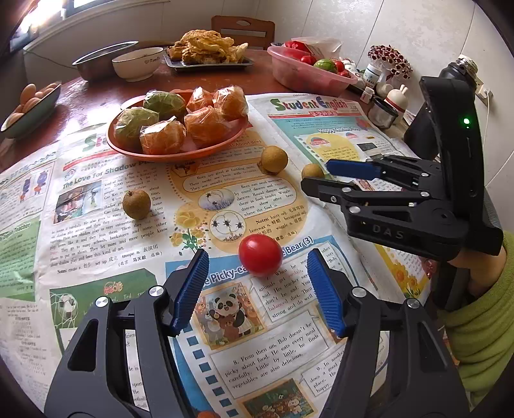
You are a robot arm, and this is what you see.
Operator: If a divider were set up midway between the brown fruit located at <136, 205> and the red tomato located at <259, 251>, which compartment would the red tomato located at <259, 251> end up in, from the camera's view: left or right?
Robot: right
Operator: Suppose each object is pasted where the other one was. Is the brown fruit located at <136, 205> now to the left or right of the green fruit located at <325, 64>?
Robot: right
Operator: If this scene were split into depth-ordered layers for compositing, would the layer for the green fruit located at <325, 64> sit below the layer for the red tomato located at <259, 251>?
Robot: yes
